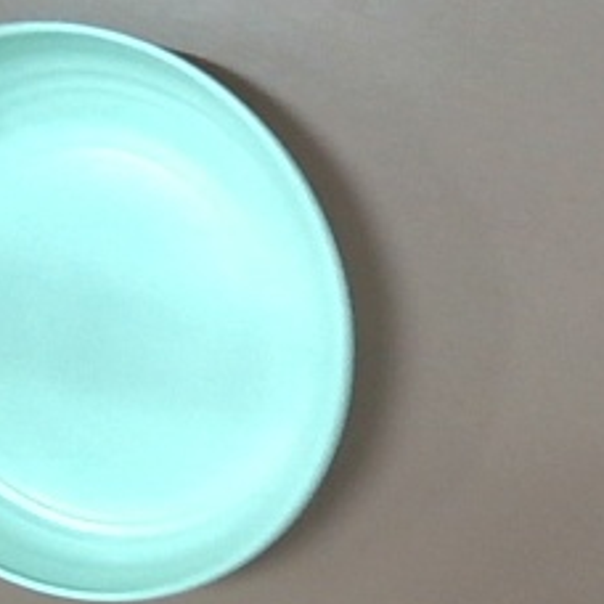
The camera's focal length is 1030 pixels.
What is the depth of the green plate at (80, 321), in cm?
35.4
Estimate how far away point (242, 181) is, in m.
0.344
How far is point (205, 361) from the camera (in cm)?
36.2
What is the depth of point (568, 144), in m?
0.328
